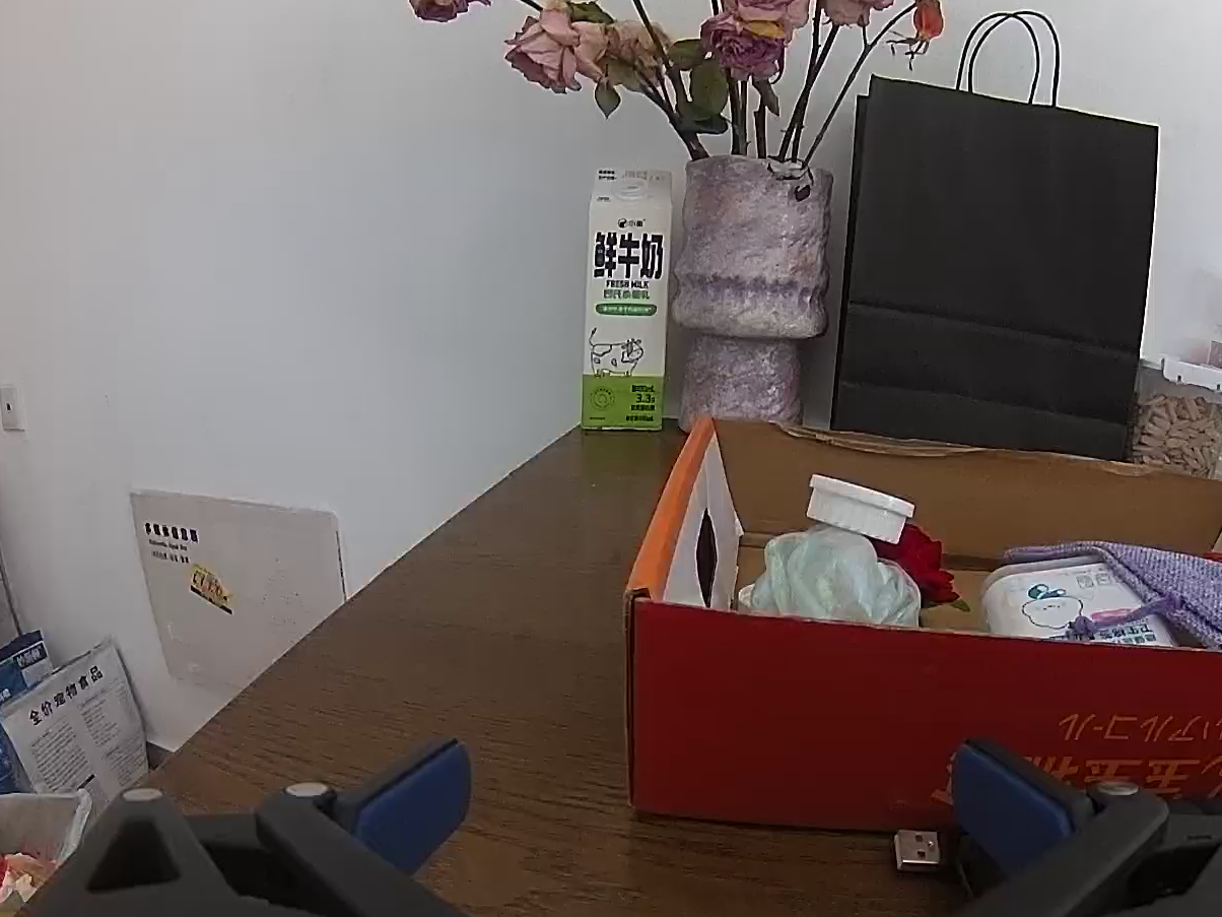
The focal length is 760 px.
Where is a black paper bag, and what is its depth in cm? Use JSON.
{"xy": [998, 222], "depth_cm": 54.3}
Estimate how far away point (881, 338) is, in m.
0.587
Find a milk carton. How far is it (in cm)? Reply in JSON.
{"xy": [630, 209], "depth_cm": 59.5}
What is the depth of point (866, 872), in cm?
19.8
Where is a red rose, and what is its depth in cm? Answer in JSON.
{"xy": [912, 552], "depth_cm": 29.2}
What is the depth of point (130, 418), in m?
0.863
